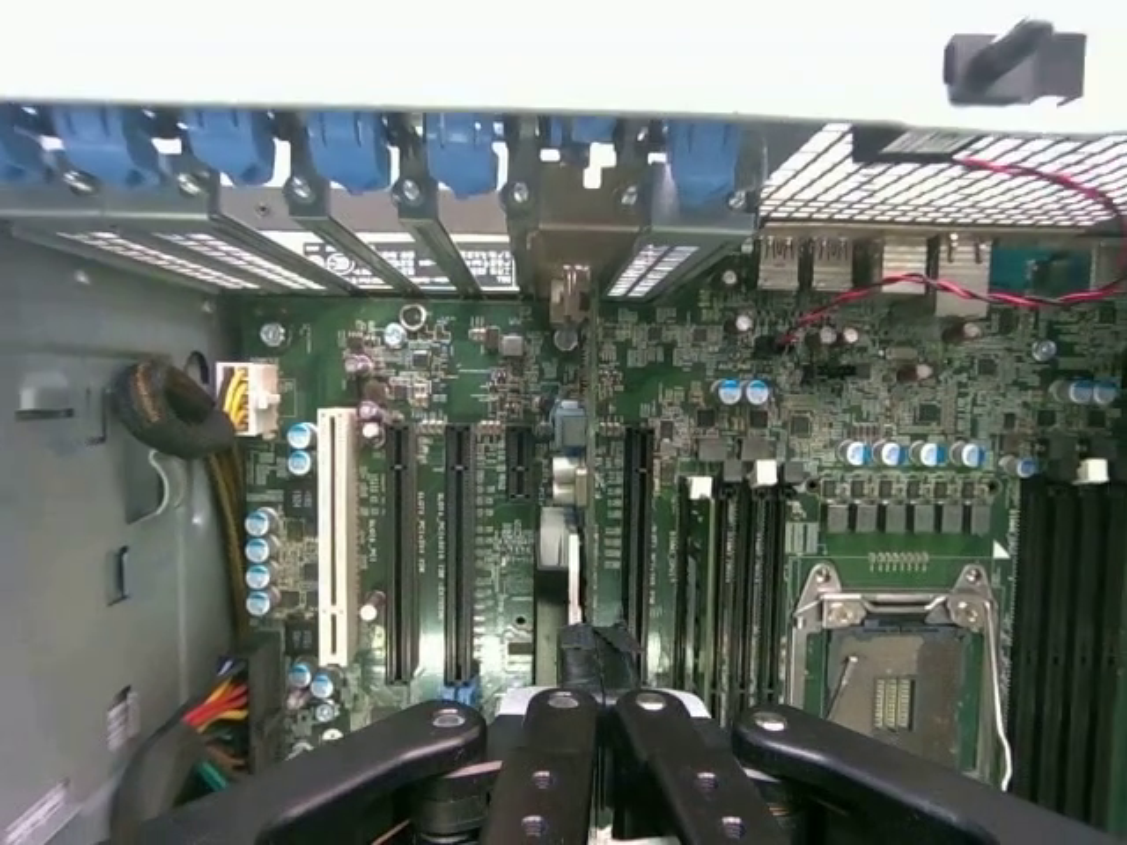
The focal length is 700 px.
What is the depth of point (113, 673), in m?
0.179
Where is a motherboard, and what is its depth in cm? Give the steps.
Position in the image: (694, 474)
Endpoints: (248, 489), (1020, 523)
Size in pixels = sqrt((1020 - 248)^2 + (523 - 489)^2) = 773 px
Real size ≈ 27.4 cm
Distance = focal length * real size / size in pixels = 700 * 27.4 / 773 = 24.8 cm
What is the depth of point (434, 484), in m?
0.240
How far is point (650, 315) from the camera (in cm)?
24.0
